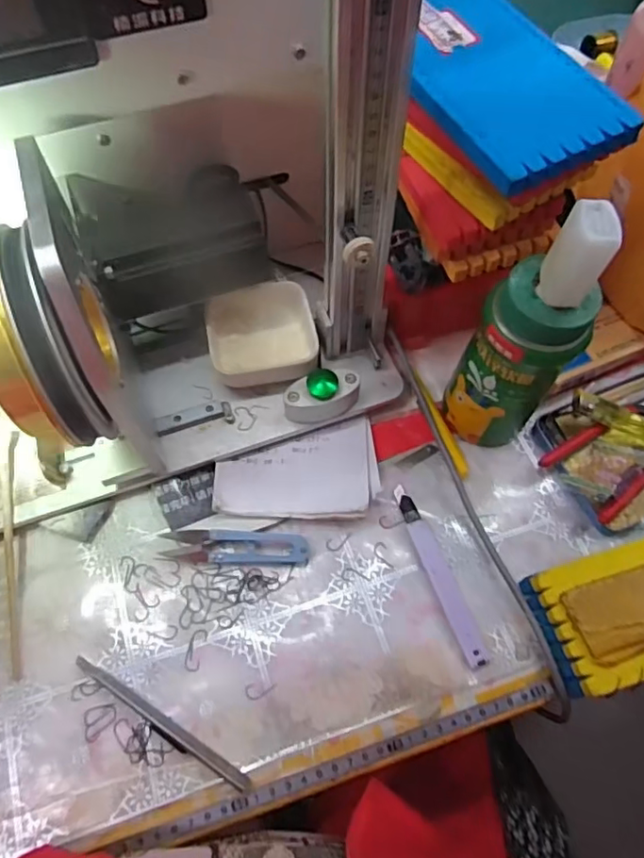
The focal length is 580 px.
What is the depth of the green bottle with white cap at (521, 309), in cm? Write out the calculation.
Edge pixels: (619, 217), (450, 430)
True size parallel to the image plane: about 17.5 cm
Apparent size = sqrt((619 - 450)^2 + (430 - 217)^2) = 272 px
Depth = focal length * true size / apparent size = 580 * 17.5 / 272 = 37.3 cm
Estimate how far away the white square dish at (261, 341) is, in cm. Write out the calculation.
Edge pixels: (208, 346), (316, 325)
True size parallel to the image plane: about 8.6 cm
Apparent size = sqrt((316 - 208)^2 + (346 - 325)^2) = 110 px
Depth = focal length * true size / apparent size = 580 * 8.6 / 110 = 45.3 cm
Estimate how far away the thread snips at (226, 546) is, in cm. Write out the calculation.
Edge pixels: (163, 551), (310, 554)
True size parallel to the image plane: about 10.3 cm
Apparent size = sqrt((310 - 163)^2 + (554 - 551)^2) = 147 px
Depth = focal length * true size / apparent size = 580 * 10.3 / 147 = 40.6 cm
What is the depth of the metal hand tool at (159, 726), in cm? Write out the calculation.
Edge pixels: (76, 658), (249, 790)
True size parallel to the image plane: about 13.6 cm
Apparent size = sqrt((249 - 76)^2 + (790 - 658)^2) = 218 px
Depth = focal length * true size / apparent size = 580 * 13.6 / 218 = 36.2 cm
